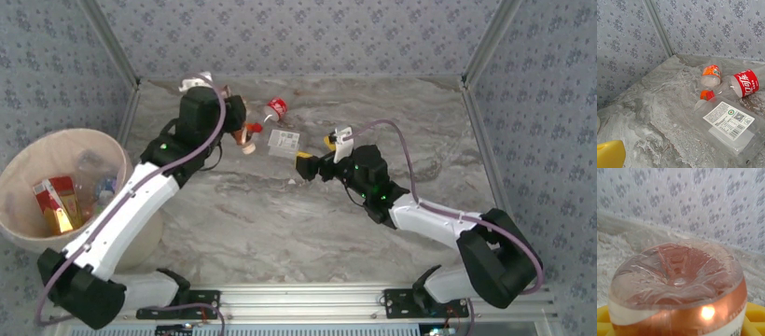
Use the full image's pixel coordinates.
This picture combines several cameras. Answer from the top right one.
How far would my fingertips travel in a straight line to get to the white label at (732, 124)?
19.6 cm
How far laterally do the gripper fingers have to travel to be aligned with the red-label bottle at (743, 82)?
Right 11.7 cm
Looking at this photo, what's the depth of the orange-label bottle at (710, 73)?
43.1 cm
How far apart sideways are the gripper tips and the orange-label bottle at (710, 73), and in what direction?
Right 4.6 cm
